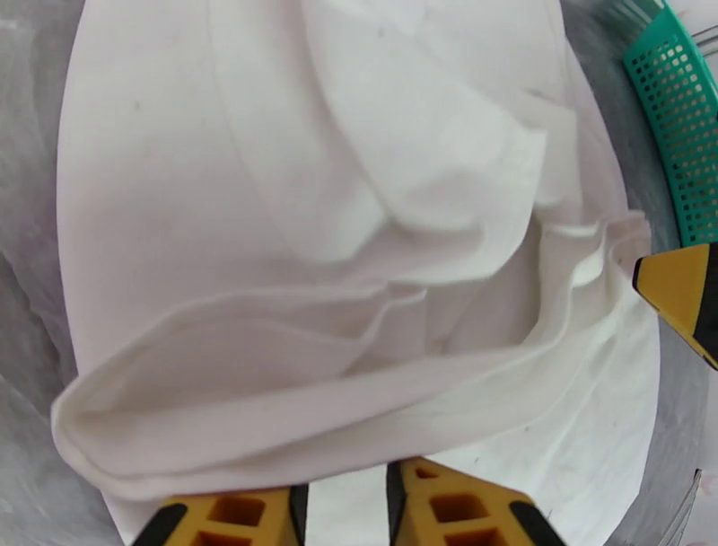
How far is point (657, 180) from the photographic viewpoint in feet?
0.83

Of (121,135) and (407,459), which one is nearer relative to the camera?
(407,459)

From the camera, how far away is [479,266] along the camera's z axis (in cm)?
11.4

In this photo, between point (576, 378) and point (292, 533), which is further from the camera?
point (576, 378)

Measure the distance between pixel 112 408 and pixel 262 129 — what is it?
0.10 metres

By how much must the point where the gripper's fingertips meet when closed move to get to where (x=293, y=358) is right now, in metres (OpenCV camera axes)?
(-0.018, -0.027, 0.013)

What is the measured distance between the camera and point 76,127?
0.10 m

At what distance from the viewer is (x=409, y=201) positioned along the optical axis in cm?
11.5

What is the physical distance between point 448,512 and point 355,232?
92 mm

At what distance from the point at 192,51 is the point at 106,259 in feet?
0.27

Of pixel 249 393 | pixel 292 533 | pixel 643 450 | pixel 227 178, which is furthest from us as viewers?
pixel 643 450

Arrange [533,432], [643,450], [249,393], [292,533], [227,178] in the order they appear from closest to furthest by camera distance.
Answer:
[292,533], [249,393], [227,178], [533,432], [643,450]

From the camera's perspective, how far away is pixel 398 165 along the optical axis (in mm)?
111

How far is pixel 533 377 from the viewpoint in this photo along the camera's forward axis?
5.01 inches

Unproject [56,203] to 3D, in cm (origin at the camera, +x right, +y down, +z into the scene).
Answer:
(-9.8, -2.6, 9.4)

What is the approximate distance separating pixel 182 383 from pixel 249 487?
3.8cm

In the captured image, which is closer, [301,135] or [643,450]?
[301,135]

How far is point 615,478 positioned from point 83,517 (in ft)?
0.91

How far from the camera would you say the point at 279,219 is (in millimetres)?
123

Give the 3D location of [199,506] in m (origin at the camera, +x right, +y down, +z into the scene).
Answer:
(-0.030, 0.045, 0.061)

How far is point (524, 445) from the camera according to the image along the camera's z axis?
138 mm

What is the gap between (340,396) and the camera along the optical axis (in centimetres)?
9.3

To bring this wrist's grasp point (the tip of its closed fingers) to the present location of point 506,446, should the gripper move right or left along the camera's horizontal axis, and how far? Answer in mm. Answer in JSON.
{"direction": "right", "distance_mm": 64}

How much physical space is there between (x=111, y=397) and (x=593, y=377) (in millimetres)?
206

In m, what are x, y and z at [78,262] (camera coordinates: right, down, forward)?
(-0.087, -0.006, 0.097)

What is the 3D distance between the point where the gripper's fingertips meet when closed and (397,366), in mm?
32

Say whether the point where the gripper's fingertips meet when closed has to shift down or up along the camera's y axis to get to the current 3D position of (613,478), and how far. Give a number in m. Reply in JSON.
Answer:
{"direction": "down", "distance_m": 0.074}
